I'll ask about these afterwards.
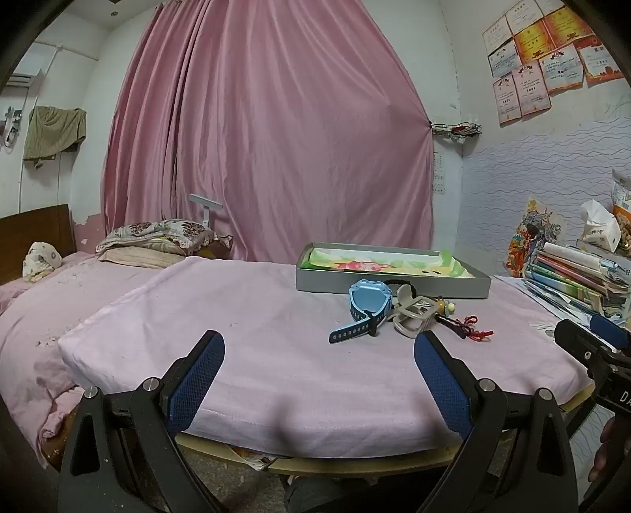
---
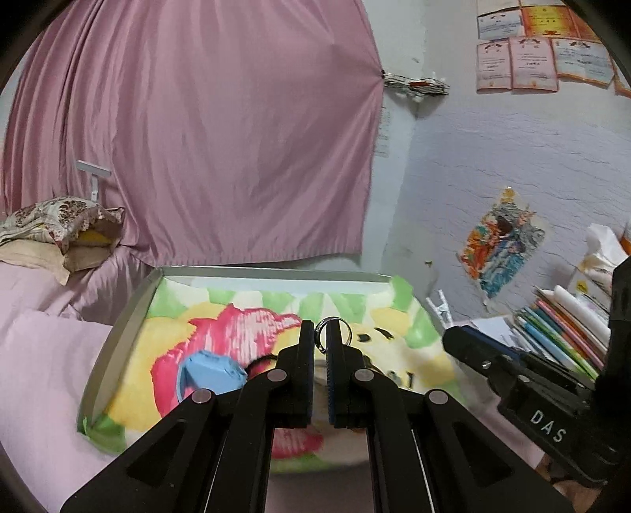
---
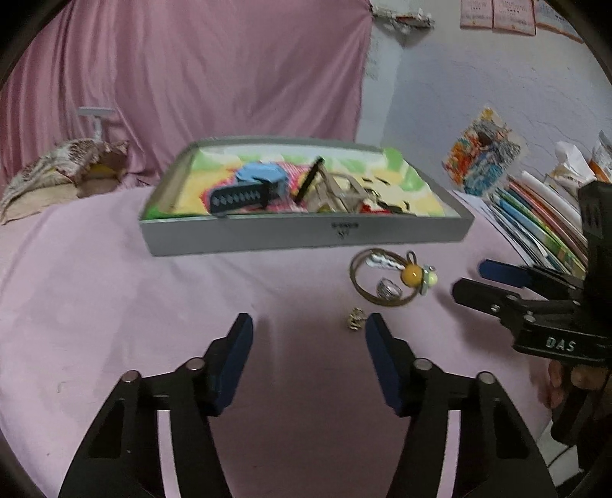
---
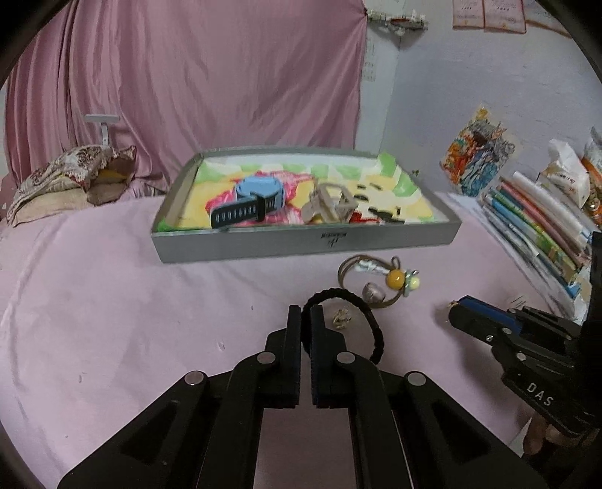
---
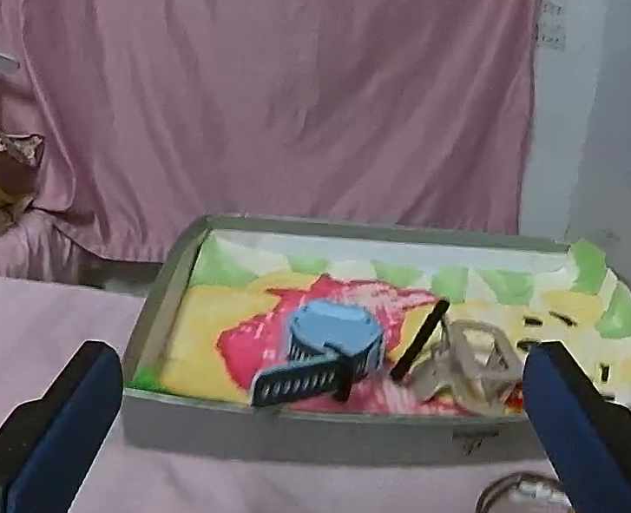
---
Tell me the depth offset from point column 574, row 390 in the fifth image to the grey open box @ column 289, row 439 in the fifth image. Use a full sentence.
The front-to-back separation from point column 574, row 390 in the fifth image back to the grey open box @ column 289, row 439 in the fifth image is 0.14 m.
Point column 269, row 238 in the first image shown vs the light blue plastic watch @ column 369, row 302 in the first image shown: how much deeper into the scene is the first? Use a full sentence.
Point column 269, row 238 in the first image shown is farther from the camera than the light blue plastic watch @ column 369, row 302 in the first image shown by 1.14 m.
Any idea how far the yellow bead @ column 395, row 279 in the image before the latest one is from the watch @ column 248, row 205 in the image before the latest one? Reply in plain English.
Straight-line distance, the yellow bead @ column 395, row 279 in the image before the latest one to the watch @ column 248, row 205 in the image before the latest one: 0.14 m.
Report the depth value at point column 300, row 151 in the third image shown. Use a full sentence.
The distance from the camera to point column 300, row 151 in the third image shown is 0.38 m.
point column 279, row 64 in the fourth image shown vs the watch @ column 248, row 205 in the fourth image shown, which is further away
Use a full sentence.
From the camera's viewpoint, the farther of point column 279, row 64 in the fourth image shown and the watch @ column 248, row 205 in the fourth image shown is point column 279, row 64 in the fourth image shown.
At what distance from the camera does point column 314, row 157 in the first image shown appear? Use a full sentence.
In camera coordinates, point column 314, row 157 in the first image shown has a depth of 1.31 m.
